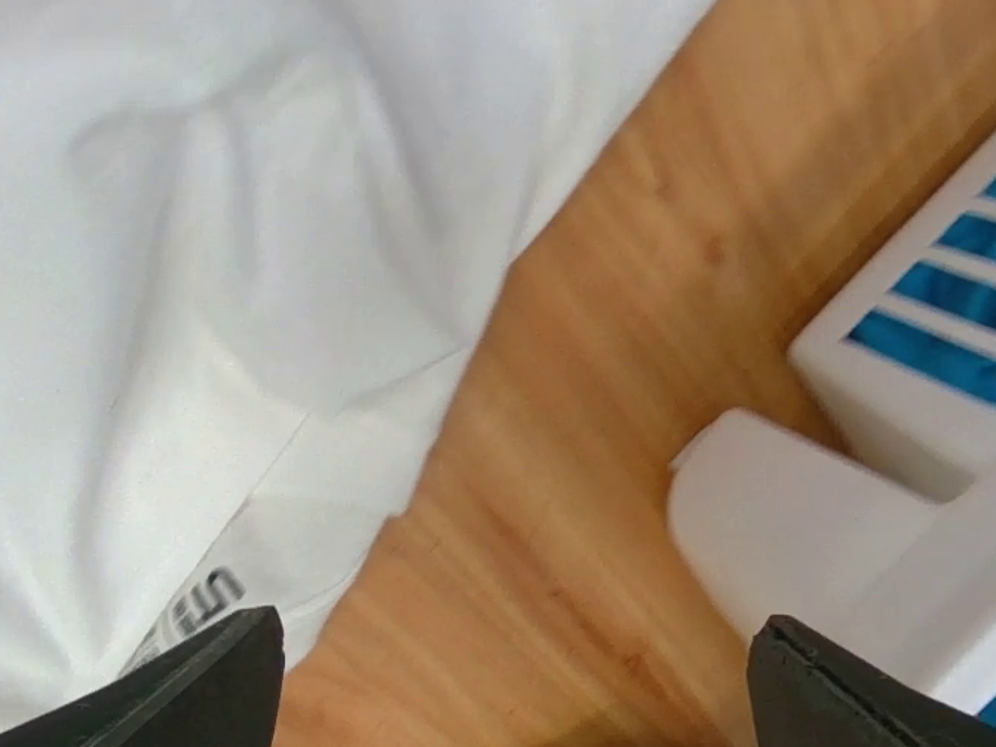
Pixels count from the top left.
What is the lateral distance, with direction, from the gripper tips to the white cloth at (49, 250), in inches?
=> 4.3 left
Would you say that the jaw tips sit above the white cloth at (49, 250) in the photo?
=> no
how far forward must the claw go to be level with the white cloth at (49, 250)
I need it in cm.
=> 10.9
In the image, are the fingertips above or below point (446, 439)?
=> below
